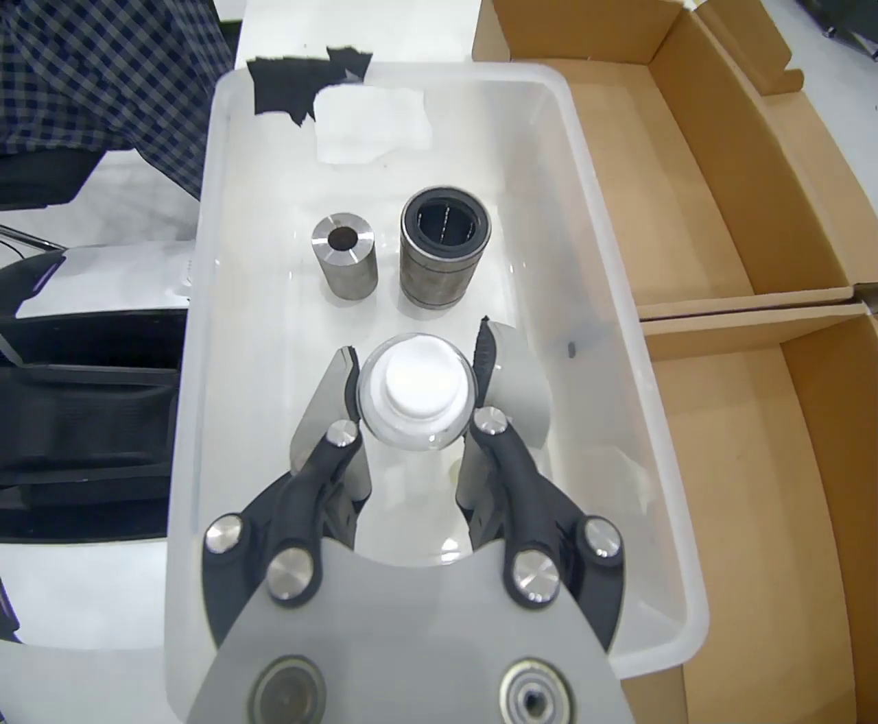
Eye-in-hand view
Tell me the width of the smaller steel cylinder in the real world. 3.6 cm
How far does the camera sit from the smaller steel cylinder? 19.7 cm
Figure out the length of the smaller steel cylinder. 5.9 cm
